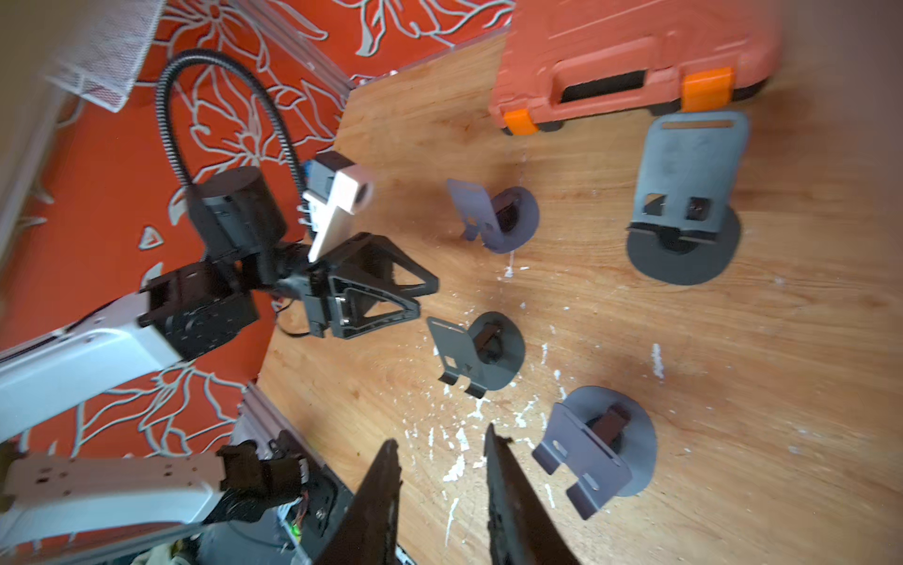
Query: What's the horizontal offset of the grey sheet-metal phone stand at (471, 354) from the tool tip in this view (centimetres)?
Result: right by 3cm
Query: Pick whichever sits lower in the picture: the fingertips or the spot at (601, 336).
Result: the fingertips
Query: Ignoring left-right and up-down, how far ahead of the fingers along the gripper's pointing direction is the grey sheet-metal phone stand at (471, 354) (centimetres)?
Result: approx. 18cm
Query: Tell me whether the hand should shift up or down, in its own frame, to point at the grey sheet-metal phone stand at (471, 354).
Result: down
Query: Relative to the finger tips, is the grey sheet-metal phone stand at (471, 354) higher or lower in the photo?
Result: higher
